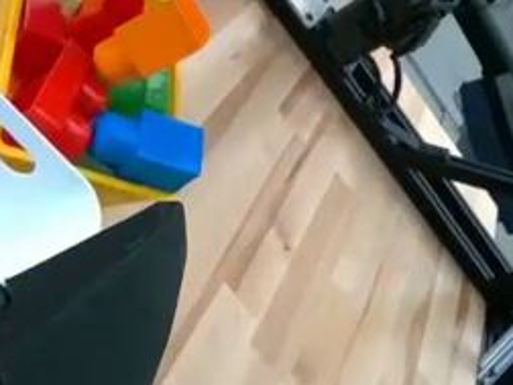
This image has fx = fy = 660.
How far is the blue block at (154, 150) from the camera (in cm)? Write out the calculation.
True size ~ 5.9 cm
Opposite edges: (94, 130), (200, 165)
Size in pixels = sqrt((200 - 94)**2 + (165 - 130)**2) = 112 px
Distance from the camera = focal length * true size / size in pixels = 660 * 5.9 / 112 = 34.8 cm
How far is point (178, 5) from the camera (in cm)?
35.5
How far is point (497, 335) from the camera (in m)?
0.759
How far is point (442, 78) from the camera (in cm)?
309.6
